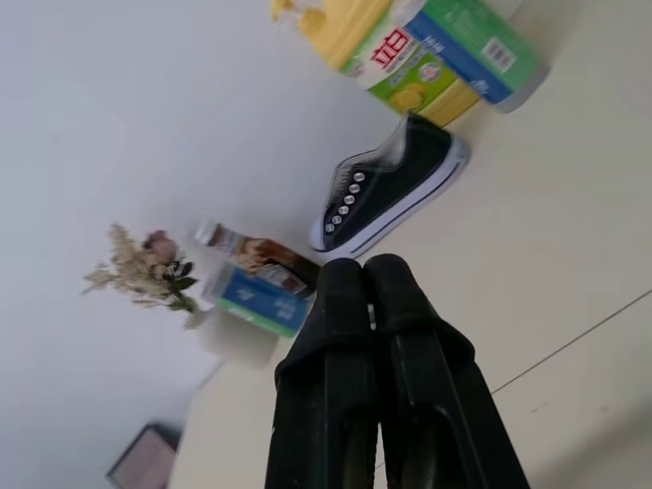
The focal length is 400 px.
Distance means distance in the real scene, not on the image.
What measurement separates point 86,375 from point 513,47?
1.012m

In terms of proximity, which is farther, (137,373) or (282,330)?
(137,373)

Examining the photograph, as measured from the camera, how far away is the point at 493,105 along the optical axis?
15.70 inches

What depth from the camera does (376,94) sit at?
47.8cm

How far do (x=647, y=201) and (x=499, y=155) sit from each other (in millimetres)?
157

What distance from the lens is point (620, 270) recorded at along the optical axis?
0.746ft

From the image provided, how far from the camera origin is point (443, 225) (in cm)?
40.4

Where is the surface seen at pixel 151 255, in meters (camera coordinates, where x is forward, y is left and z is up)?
(0.579, 0.246, -0.017)

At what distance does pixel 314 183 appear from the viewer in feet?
2.025

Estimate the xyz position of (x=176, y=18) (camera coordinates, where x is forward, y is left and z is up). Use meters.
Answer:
(0.497, 0.181, 0.282)

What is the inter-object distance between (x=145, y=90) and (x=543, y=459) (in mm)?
593

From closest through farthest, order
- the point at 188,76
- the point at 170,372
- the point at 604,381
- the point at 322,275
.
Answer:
the point at 322,275 < the point at 604,381 < the point at 188,76 < the point at 170,372

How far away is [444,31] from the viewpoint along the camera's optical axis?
34.8 centimetres

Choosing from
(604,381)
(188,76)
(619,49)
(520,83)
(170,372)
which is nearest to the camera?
(604,381)

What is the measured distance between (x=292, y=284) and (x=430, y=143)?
0.284 meters

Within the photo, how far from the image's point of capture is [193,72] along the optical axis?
0.532 m

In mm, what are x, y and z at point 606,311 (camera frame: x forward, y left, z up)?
(223, -160, -38)

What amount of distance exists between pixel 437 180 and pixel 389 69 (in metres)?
0.137

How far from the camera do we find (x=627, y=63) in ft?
0.971

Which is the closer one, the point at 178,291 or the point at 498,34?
the point at 498,34

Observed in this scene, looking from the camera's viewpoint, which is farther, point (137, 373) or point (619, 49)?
point (137, 373)

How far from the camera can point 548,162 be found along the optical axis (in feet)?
1.043

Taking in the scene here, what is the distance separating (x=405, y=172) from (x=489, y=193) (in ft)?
0.334
